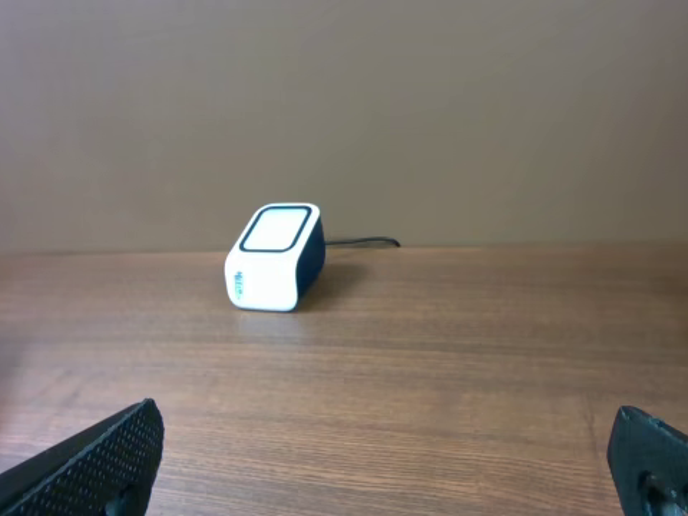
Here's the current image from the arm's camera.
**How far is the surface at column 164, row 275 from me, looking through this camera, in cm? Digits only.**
67.3

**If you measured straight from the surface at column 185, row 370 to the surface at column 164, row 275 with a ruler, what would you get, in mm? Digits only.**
251

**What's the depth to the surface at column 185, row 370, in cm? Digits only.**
45.8

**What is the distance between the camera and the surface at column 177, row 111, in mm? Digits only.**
645

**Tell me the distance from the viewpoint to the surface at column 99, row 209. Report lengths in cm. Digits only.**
75.5

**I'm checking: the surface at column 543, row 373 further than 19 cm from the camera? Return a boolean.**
True

